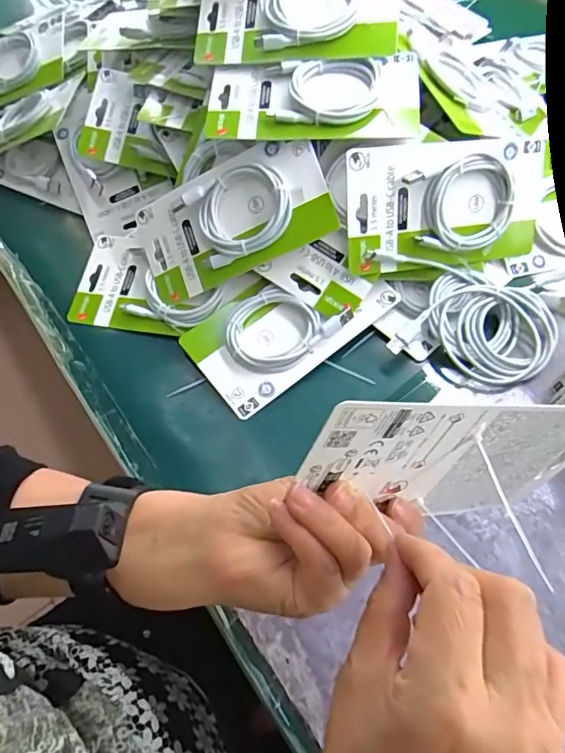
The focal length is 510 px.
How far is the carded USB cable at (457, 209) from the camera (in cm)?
44.1
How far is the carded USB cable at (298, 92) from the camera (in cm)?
44.4
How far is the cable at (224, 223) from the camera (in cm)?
45.8
